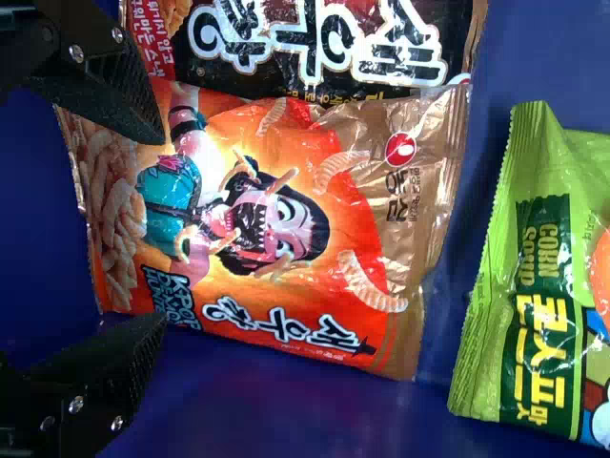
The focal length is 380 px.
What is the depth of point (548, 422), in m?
0.176
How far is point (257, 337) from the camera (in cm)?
22.8
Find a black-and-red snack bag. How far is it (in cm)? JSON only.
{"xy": [324, 43], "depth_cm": 18.2}
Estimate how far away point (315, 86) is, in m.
0.189
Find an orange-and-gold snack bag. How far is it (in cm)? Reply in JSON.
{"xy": [275, 230], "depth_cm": 19.0}
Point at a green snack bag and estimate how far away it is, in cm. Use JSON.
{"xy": [542, 286], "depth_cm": 17.2}
